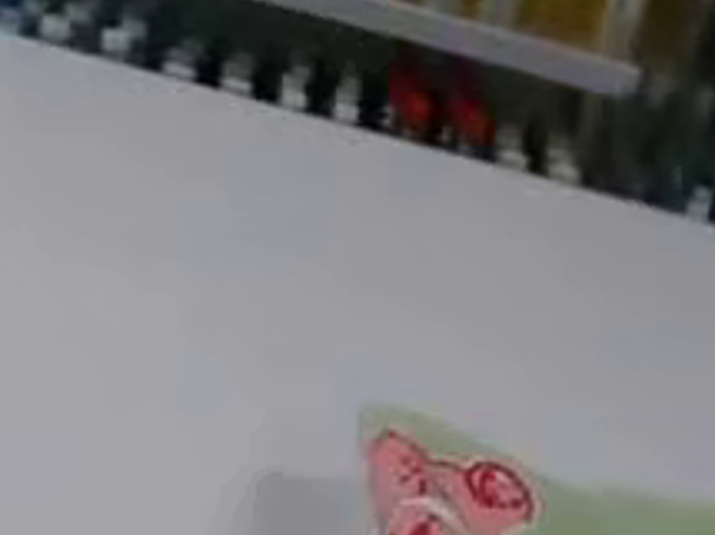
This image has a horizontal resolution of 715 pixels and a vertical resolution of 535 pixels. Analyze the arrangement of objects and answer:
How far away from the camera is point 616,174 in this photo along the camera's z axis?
55.99 inches

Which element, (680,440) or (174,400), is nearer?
(174,400)

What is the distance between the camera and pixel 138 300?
0.370 metres

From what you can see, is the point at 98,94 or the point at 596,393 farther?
the point at 98,94

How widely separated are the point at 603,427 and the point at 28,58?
1.139ft

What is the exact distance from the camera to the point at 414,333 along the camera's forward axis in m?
0.399

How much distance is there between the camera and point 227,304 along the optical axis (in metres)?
0.382

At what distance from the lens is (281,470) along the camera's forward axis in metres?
0.305

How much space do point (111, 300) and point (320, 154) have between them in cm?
19.3

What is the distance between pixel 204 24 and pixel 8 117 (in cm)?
116.6

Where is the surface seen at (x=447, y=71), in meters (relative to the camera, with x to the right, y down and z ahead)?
(0.127, -0.270, 1.580)

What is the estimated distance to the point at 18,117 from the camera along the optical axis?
48.5 cm

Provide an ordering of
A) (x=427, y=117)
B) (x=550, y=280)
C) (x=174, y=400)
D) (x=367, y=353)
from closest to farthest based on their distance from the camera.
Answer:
(x=174, y=400) → (x=367, y=353) → (x=550, y=280) → (x=427, y=117)

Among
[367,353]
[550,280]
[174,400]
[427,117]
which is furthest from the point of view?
[427,117]

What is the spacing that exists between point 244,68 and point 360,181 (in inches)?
40.11

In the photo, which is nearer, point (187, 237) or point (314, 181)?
point (187, 237)

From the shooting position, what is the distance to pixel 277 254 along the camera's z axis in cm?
42.8

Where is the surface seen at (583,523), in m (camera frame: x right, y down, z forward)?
(0.063, 0.072, 0.299)

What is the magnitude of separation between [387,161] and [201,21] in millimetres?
1120

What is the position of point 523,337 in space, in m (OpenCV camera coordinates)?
(0.064, 0.027, 0.418)

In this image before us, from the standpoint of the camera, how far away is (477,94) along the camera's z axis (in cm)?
155.2

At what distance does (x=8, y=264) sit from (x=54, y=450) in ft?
0.338

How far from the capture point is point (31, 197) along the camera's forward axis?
419mm
